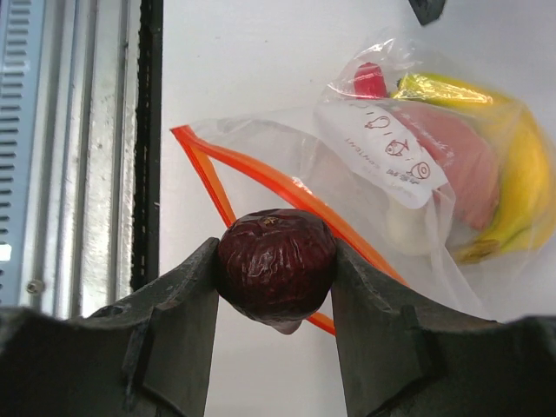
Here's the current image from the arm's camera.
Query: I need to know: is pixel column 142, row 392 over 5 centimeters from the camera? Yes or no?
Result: yes
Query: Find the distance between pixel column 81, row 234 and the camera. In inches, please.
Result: 11.2 inches.
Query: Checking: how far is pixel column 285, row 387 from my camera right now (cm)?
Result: It's about 27.2 centimeters away.
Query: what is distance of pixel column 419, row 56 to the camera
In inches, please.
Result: Depth: 13.4 inches.
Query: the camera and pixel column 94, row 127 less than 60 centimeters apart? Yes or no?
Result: yes
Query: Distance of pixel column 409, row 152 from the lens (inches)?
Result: Its depth is about 7.4 inches.
